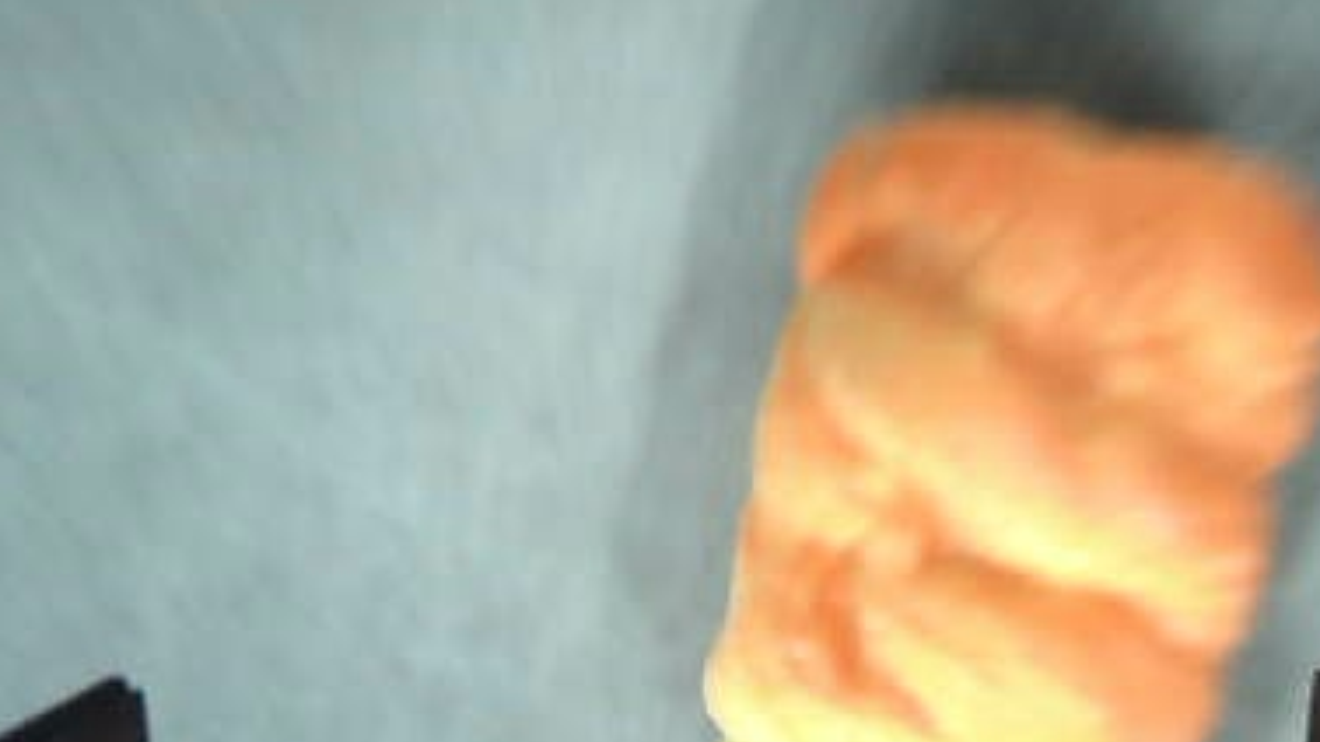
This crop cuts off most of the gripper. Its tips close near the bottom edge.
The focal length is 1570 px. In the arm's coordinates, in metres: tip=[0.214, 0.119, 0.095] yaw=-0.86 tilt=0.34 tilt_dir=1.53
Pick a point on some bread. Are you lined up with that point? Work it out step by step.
Bread: at (1013, 579)
Spot straight below the gripper: (832, 581)
Offset right in the image ≈ 0.018 m
Offset up in the image ≈ 0.003 m
Image right, in the arm's axes = (cos(yaw), sin(yaw)) = (cos(-0.86), sin(-0.86)) = (0.652, -0.758)
Image up, in the arm's axes = (-sin(yaw), cos(yaw)) = (0.758, 0.652)
Move = offset right * image right + offset up * image up = 0.018 * (0.652, -0.758) + 0.003 * (0.758, 0.652) = (0.014, -0.012) m
Target = tip + move = (0.214, 0.119) + (0.014, -0.012) = (0.228, 0.107) m
Distance to move = sqrt(0.014^2 + (-0.012)^2) = 0.018 m
Lined up (within 0.02 m)? 0.018 < 0.02, so yes
